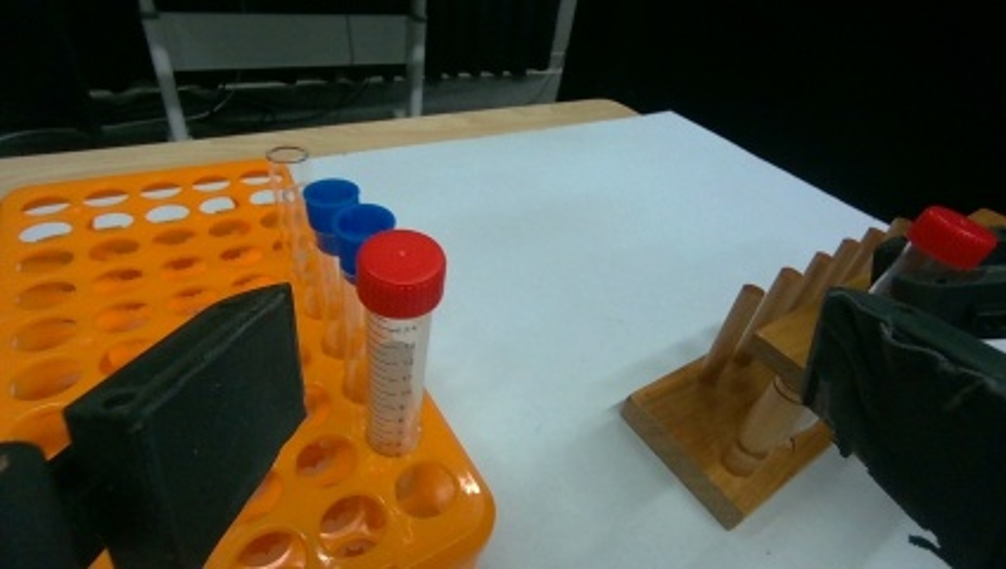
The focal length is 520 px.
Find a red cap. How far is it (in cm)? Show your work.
Position in the image: (399, 257)
Edges: (357, 275), (444, 275)
Size in pixels = 444 - 357 = 87 px
Actual size: about 2.0 cm
Depth = focal length * actual size / size in pixels = 520 * 2.0 / 87 = 12.0 cm
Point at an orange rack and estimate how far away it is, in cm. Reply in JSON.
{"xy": [131, 247], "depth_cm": 22.3}
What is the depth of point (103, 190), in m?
0.247
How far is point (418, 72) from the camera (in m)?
1.720
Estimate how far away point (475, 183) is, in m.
0.405
